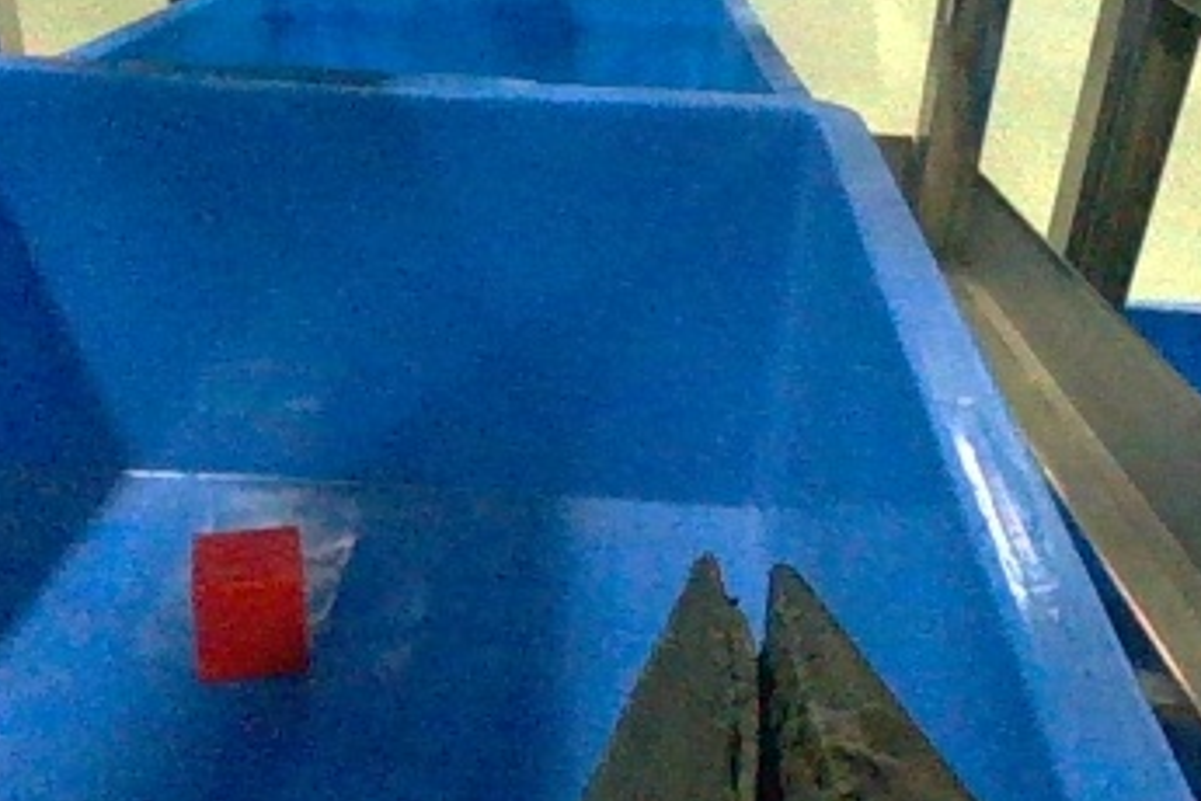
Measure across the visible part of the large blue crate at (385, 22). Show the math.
Physical span ≈ 33.7 cm
Edges: (160, 13), (772, 39)
Span in pixels = sqrt((772 - 160)^2 + (39 - 13)^2) = 613 px
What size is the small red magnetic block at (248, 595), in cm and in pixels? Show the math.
Physical span ≈ 4.7 cm
Edges: (243, 534), (256, 676)
Span in pixels = sqrt((256 - 243)^2 + (676 - 534)^2) = 143 px
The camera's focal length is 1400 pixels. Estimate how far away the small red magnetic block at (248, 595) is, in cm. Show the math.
Depth = focal length * physical span / span in pixels = 1400 * 4.7 / 143 = 46.0 cm
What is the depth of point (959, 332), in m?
0.331
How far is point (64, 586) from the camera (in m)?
0.505
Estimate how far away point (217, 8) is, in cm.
83.2
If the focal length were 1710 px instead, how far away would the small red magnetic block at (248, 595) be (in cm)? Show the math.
Depth = focal length * physical span / span in pixels = 1710 * 4.7 / 143 = 56.2 cm
